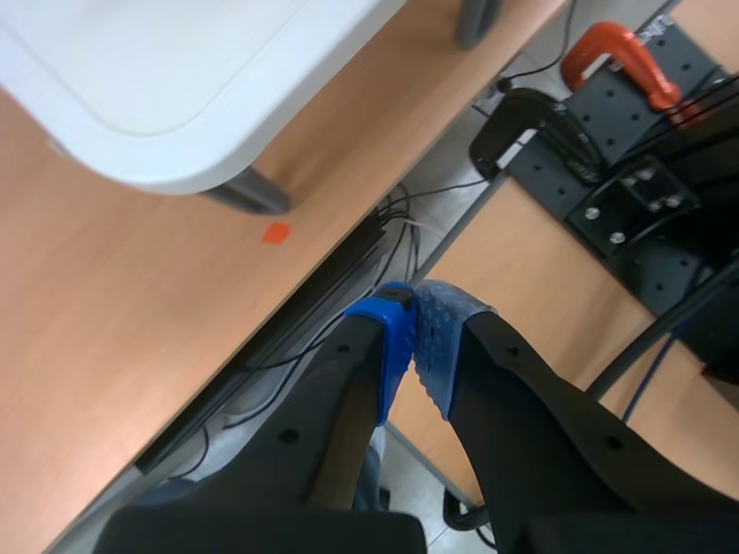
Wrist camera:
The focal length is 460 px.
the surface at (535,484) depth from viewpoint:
3 inches.
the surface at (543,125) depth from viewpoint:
15 inches.
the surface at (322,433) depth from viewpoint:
3 inches.
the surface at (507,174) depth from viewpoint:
16 inches.
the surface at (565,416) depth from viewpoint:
3 inches.
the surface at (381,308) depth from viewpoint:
4 inches.
